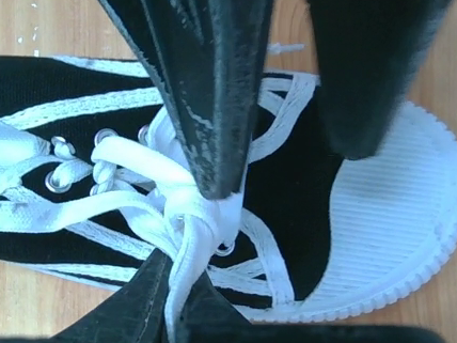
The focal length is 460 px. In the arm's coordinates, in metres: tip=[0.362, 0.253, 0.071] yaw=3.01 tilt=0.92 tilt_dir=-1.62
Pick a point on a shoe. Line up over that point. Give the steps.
Shoe: at (0, 157)
Spot straight below the gripper: (197, 249)
Error right in the image: about -0.067 m
Error up in the image: about 0.036 m
Image right, in the arm's axes = (cos(yaw), sin(yaw)) = (cos(3.01), sin(3.01)) = (-0.991, 0.131)
Image up, in the arm's axes = (-sin(yaw), cos(yaw)) = (-0.131, -0.991)
Move = error right * image right + error up * image up = -0.067 * (-0.991, 0.131) + 0.036 * (-0.131, -0.991) = (0.062, -0.044) m
Goal = tip + move = (0.362, 0.253) + (0.062, -0.044) = (0.424, 0.209) m
Length of the move = sqrt(0.062^2 + (-0.044)^2) = 0.076 m
Lined up to begin with (within 0.02 m)? 0.076 >= 0.02, so no
